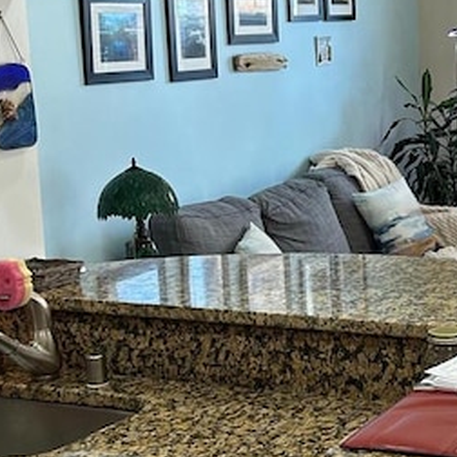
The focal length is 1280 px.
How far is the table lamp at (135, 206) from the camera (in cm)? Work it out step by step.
Opposite edges: (100, 192), (156, 253)
Physical size ≈ 28.7 cm
Size in the image = √((156 − 100)² + (253 − 192)²) = 83 px
Depth = focal length × physical size ÷ size in the image = 1280 × 28.7 ÷ 83 = 442.6 cm
